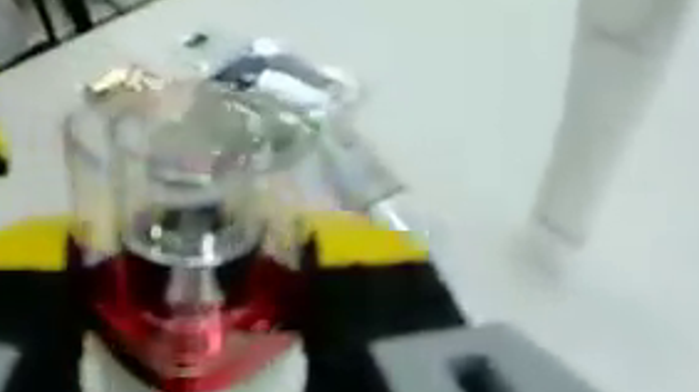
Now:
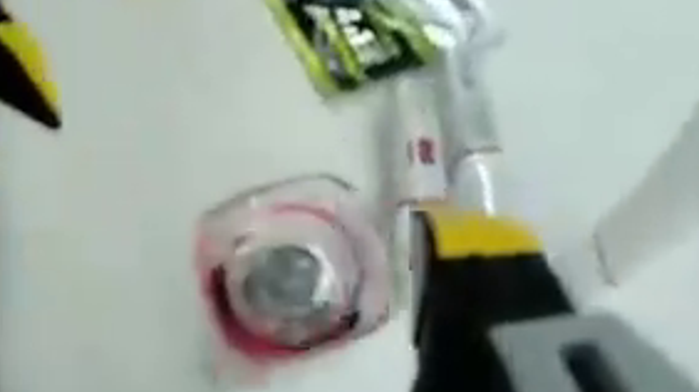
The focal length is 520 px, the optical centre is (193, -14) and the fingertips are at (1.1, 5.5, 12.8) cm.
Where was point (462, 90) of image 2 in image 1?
[344, 152]
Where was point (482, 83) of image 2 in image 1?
[362, 138]
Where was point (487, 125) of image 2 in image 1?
[381, 172]
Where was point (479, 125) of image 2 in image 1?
[374, 175]
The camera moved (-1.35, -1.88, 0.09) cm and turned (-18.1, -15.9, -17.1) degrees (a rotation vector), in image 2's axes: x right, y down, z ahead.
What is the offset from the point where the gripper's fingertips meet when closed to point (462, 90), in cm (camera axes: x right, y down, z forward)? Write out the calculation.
Same point in image 1: (344, 152)
Lens distortion: significant, but it mostly cancels in the depth
Corrected for the turn = (344, 152) rotated by (18.1, 15.9, 17.1) degrees = (465, 53)
Shift in y = 53 - 90 = -37 px
Pixels from centre = 53 - (-14) = 67 px
Depth = (focal length * move down - pixels from centre * move ahead) / shift = (520 * (-1.88) - 67 * 0.09) / (-37) = (-977.6 - 6.03) / (-37) = -983.63 / (-37) = 26.6 cm
Right of the camera: about 15.4 cm
Down from the camera: about 6.0 cm
From the fingertips = (right, down, depth) - fingertips = (15.4, 6.0, 26.6) - (1.1, 5.5, 12.8) = (14.3, 0.5, 13.8) cm
Between the fingers? no
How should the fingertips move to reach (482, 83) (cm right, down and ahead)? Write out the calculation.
Same point in image 1: (362, 138)
Lens distortion: significant, but it mostly cancels in the depth
Corrected for the turn = (362, 138) rotated by (18.1, 15.9, 17.1) degrees = (491, 47)
Shift in y = 47 - 83 = -36 px
Pixels from centre = 47 - (-14) = 61 px
Depth = (focal length * move down - pixels from centre * move ahead) / shift = (520 * (-1.88) - 61 * 0.09) / (-36) = (-977.6 - 5.49) / (-36) = -983.09 / (-36) = 27.3 cm
Right of the camera: about 17.3 cm
Down from the camera: about 5.8 cm
From the fingertips = (right, down, depth) - fingertips = (17.3, 5.8, 27.3) - (1.1, 5.5, 12.8) = (16.2, 0.3, 14.5) cm
Between the fingers? no
